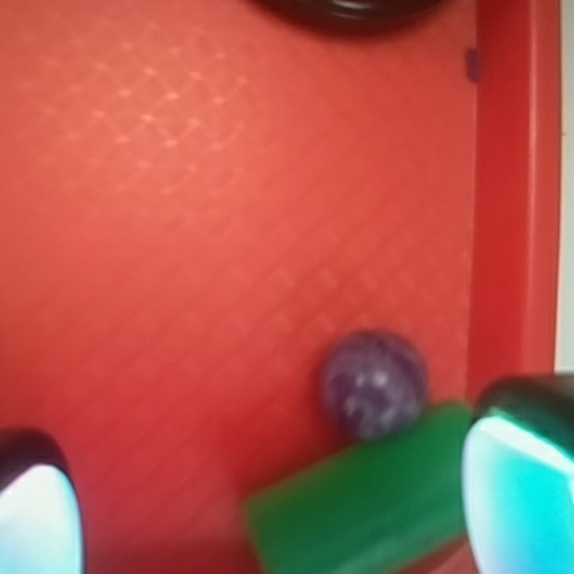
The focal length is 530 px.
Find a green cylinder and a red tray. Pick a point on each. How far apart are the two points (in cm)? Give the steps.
Green cylinder: pixel (371, 510), depth ~ 11.3 cm
Red tray: pixel (154, 184), depth ~ 13.4 cm
Gap across the image ~ 9.1 cm
Depth gap = 13.4 - 11.3 = 2.1 cm
Straight-line distance = sqrt(gap across the image**2 + depth gap**2) = sqrt(9.1**2 + 2.1**2) = 9.3 cm
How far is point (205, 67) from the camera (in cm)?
13.8
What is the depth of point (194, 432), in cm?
13.7
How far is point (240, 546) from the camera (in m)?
0.139
